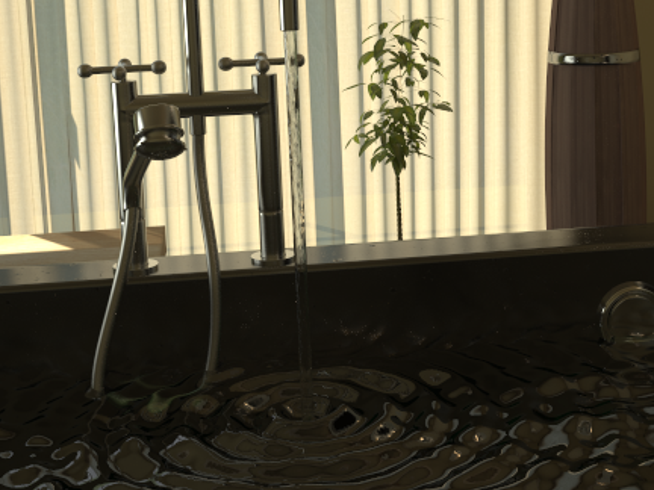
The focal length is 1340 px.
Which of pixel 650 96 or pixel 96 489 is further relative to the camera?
pixel 650 96

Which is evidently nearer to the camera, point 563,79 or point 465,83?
point 563,79

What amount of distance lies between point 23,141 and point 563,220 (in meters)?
1.51

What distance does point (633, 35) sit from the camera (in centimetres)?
305

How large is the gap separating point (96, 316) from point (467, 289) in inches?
17.2

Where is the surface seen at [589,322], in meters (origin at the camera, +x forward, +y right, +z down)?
(1.65, 0.32, 0.10)

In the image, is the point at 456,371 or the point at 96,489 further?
the point at 456,371

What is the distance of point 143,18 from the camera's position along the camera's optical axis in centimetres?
365

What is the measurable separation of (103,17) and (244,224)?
0.70 meters

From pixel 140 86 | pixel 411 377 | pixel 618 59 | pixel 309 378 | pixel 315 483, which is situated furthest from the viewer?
pixel 140 86

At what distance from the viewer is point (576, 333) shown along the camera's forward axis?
1648 mm

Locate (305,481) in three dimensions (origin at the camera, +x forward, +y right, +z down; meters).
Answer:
(1.31, -0.02, 0.22)

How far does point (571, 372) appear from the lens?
5.06 feet

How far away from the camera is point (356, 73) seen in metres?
3.75

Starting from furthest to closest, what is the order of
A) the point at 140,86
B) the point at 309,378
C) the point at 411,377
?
1. the point at 140,86
2. the point at 411,377
3. the point at 309,378

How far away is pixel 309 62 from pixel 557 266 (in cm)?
219

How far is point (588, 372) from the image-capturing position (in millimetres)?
1517

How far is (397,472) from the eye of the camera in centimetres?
130

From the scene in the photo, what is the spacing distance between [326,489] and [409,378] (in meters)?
0.28

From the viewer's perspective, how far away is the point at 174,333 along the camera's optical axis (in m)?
1.61

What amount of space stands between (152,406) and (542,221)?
253 centimetres

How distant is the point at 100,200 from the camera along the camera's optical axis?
3.75 metres

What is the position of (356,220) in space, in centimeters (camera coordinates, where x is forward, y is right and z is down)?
(385, 9, -7)
